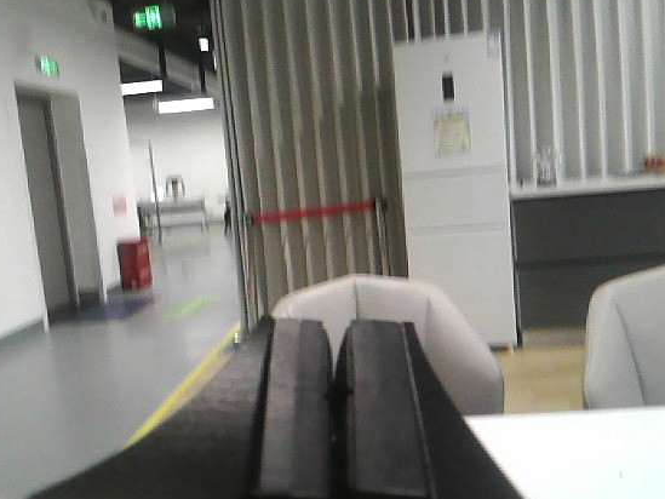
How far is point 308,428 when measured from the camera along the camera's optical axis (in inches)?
3.32

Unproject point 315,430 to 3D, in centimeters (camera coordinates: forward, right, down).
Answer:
(8.4, -0.2, 2.5)

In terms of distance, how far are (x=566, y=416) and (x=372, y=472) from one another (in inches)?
36.98

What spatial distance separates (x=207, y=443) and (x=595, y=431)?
2.989 feet

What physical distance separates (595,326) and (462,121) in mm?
2230

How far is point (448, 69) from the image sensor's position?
310.5 centimetres

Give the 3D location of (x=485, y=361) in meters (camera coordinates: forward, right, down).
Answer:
(1.130, 0.288, 0.211)

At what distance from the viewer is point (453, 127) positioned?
10.352 ft

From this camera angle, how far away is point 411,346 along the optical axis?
105mm

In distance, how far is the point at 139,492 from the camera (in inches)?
2.67

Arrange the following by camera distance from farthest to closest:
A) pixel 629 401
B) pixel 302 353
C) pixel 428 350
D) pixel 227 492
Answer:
pixel 428 350
pixel 629 401
pixel 302 353
pixel 227 492

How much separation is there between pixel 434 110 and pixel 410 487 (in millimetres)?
3222

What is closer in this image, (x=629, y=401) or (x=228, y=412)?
(x=228, y=412)

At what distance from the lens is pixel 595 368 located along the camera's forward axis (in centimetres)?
102.6

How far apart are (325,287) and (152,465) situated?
121.8 centimetres

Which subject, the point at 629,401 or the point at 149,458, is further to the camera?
the point at 629,401

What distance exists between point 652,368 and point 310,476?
3.812ft

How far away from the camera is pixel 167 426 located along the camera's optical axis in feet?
0.260

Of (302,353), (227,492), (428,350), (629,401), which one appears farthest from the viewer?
(428,350)

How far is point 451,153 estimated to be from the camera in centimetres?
318.2

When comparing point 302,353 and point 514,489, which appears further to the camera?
point 302,353

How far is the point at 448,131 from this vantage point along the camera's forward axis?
3163mm

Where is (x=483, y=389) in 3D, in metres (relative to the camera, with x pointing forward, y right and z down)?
(1.121, 0.283, 0.261)
